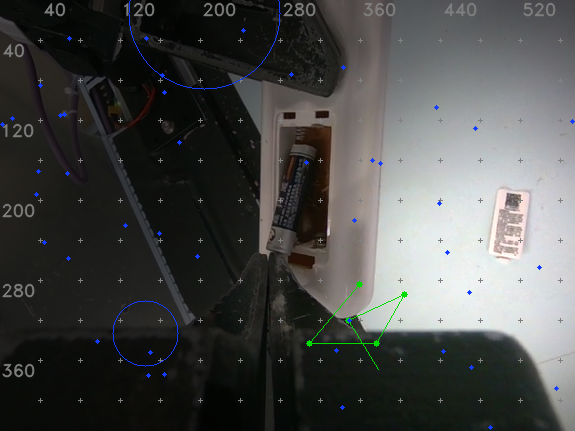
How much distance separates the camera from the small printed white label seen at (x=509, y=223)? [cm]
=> 31.4
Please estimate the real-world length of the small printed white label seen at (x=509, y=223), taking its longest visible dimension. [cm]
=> 5.7
